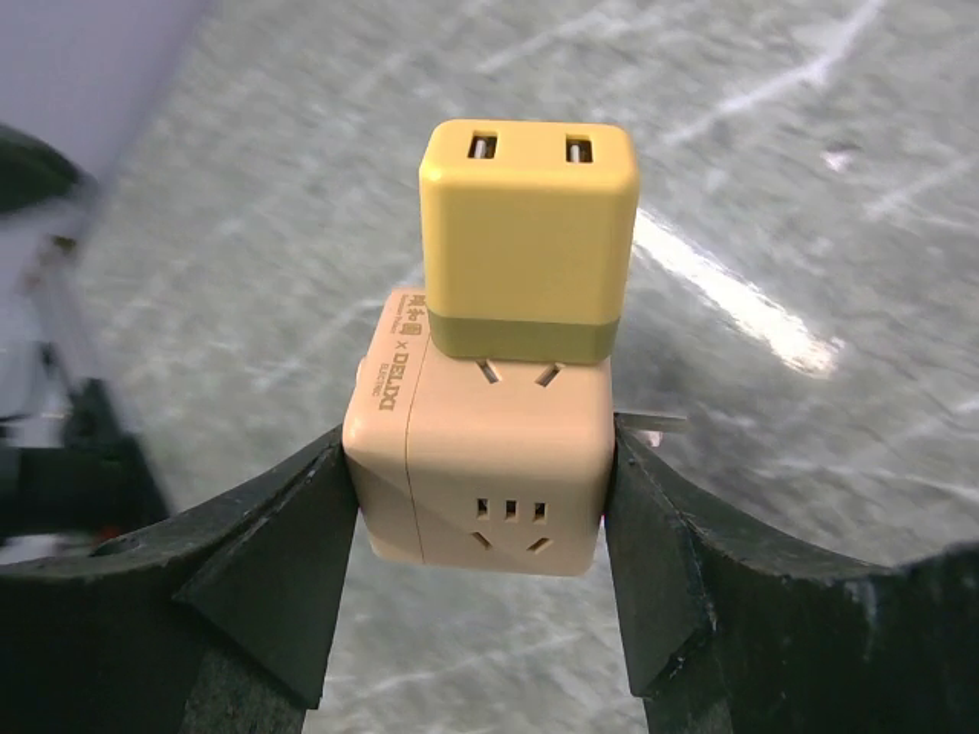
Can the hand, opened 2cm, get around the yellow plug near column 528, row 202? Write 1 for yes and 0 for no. 0
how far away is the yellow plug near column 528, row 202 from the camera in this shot 10.6cm
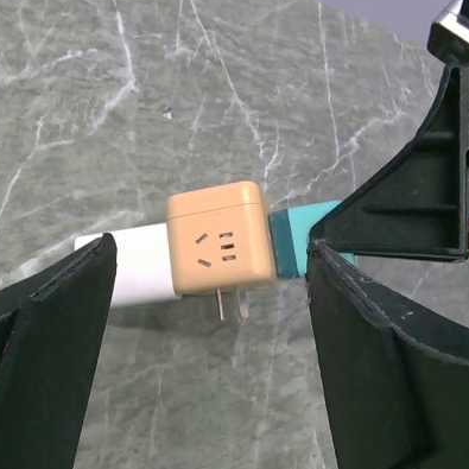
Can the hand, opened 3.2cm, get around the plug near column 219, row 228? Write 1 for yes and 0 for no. 0
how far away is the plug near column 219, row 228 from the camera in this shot 25.9cm
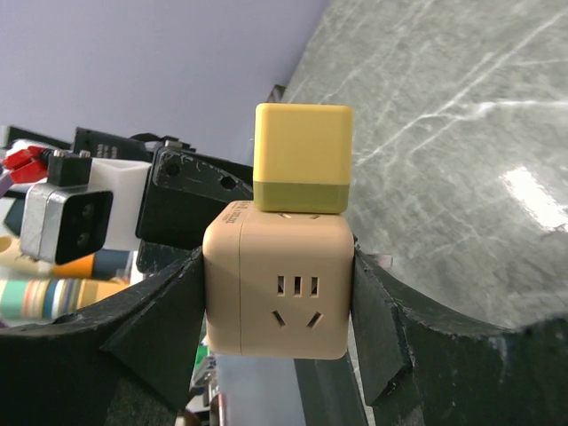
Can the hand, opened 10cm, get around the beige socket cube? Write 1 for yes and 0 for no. 1
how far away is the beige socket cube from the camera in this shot 12.7cm
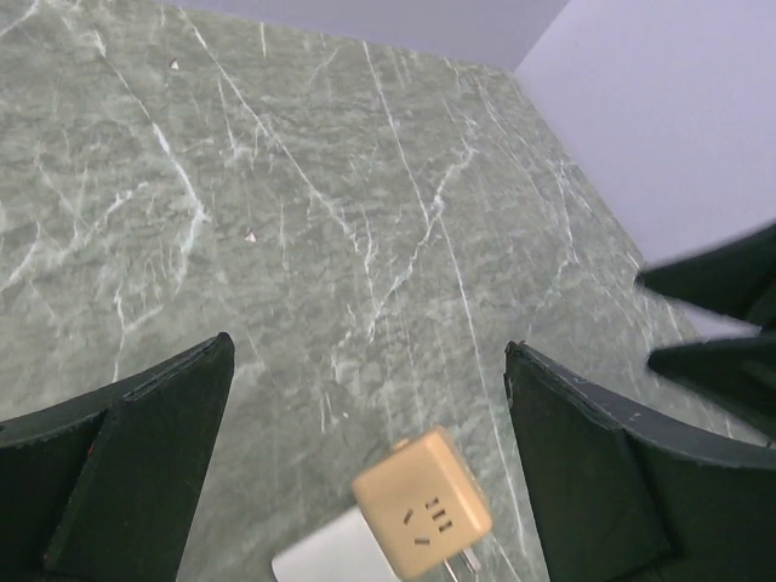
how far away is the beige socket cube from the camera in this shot 24.2cm
